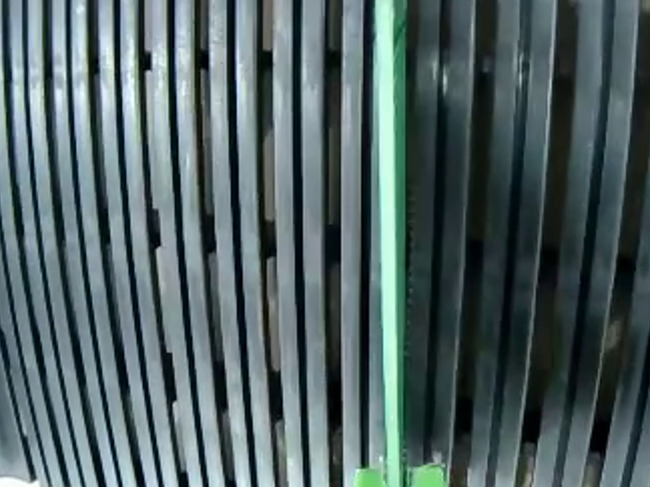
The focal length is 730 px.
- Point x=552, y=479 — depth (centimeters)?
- Close to 15.9 cm.
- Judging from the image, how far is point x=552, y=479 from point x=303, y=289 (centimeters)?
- 7.5 cm or so.
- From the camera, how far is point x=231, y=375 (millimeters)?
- About 183 mm.
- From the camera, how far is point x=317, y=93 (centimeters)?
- That's 15.5 cm.
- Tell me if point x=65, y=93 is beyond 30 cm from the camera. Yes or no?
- No.
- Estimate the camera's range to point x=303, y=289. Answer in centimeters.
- Point x=303, y=289 sits about 17.3 cm away.
